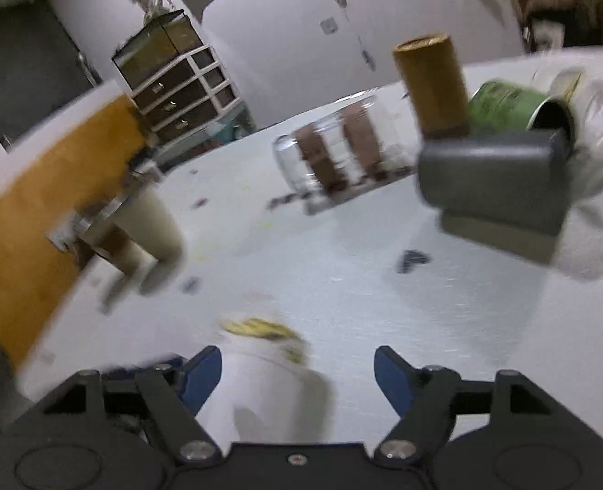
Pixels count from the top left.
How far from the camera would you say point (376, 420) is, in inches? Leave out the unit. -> 7.1
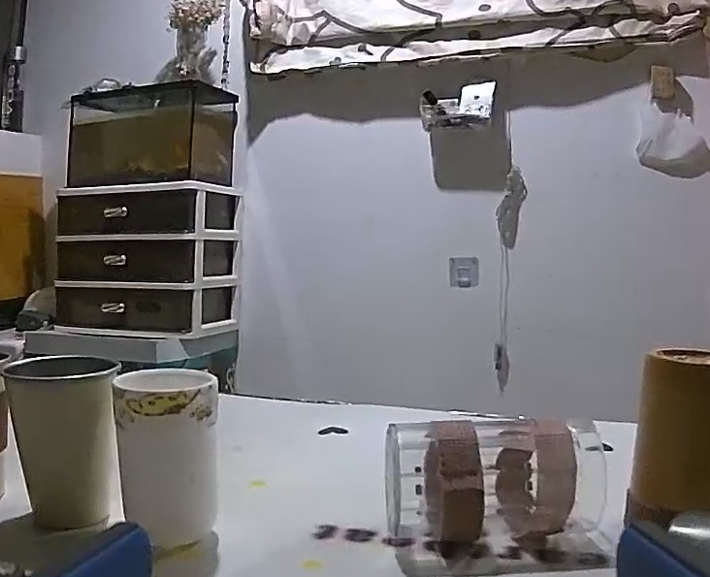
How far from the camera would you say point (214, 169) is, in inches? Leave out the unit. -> 57.0
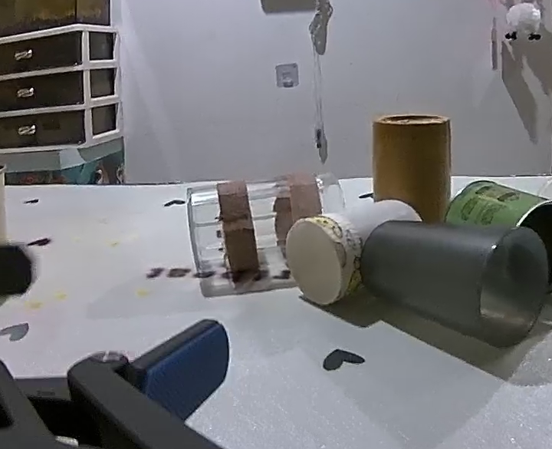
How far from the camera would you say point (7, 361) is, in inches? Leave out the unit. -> 14.7
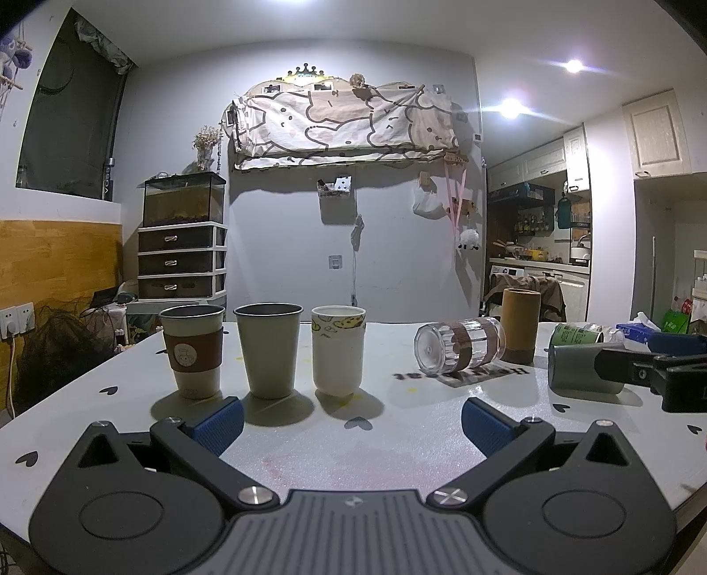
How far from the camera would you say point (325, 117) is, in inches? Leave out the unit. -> 48.4
